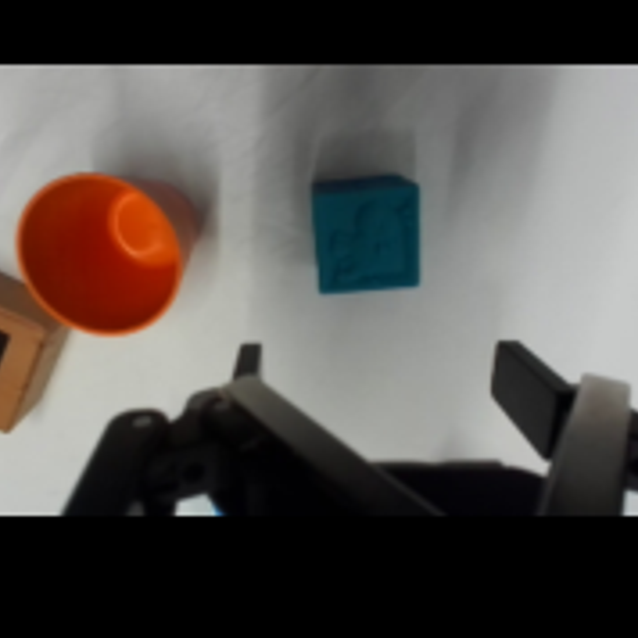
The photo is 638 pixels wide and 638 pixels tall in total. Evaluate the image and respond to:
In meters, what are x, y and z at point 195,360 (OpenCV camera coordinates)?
(-0.089, 0.030, 0.308)

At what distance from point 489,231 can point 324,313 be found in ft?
0.390

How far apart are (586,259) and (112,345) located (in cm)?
32.5

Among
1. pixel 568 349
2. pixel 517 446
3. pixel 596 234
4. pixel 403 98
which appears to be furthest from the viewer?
pixel 517 446

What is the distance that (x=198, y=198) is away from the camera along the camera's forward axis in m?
0.267

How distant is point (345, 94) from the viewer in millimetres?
249

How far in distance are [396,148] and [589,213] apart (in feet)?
0.427

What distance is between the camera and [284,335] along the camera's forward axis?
30.3cm

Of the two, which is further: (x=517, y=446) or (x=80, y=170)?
(x=517, y=446)

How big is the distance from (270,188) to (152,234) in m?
0.082

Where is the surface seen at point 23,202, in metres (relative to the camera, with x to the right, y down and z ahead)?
(-0.189, -0.075, 0.263)

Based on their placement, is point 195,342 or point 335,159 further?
point 195,342

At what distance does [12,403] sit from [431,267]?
0.943 ft

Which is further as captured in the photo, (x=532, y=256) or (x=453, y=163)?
(x=532, y=256)

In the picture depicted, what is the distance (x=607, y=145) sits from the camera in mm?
267

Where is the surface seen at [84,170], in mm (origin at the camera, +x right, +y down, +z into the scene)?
(-147, -93, 257)

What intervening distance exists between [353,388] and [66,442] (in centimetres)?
22.4

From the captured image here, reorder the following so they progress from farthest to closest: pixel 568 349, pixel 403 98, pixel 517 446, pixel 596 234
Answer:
pixel 517 446, pixel 568 349, pixel 596 234, pixel 403 98

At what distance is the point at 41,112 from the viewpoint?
24.5 centimetres

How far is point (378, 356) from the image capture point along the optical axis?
0.312m

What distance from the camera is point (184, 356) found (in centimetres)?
30.6

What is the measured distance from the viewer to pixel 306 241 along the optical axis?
280 mm

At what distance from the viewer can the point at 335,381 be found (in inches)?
12.51
